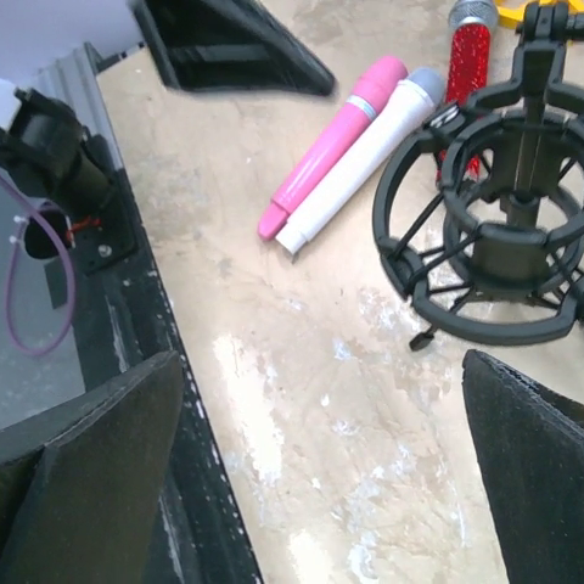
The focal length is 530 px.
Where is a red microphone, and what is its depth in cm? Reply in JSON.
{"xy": [471, 29], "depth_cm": 53.5}
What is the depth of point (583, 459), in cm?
8.1
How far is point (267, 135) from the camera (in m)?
0.61
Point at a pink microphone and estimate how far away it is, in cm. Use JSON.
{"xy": [377, 82], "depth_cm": 54.3}
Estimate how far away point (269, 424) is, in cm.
47.6
